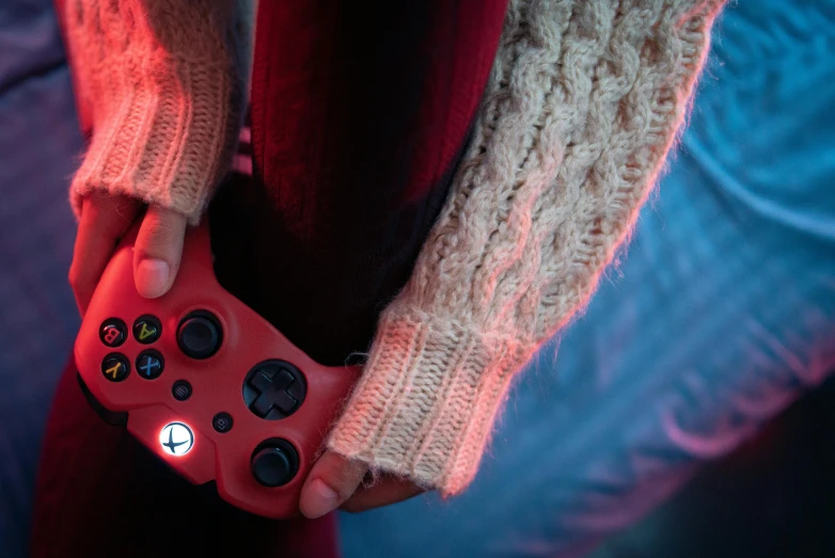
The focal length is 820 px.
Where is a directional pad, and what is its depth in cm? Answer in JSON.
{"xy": [274, 389], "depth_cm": 34.4}
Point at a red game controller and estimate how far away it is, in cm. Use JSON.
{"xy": [207, 382], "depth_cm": 34.4}
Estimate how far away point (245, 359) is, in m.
0.35
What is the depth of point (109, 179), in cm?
34.1
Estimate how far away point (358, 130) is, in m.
0.28
